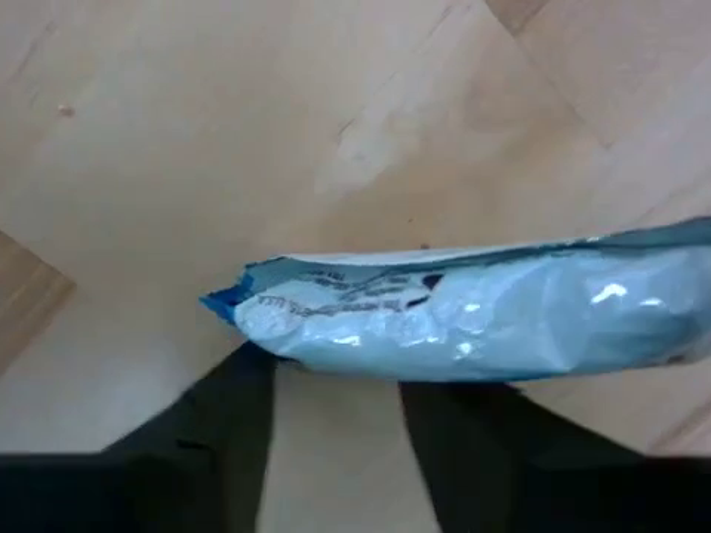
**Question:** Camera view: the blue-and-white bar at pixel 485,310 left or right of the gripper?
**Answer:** Looks like right.

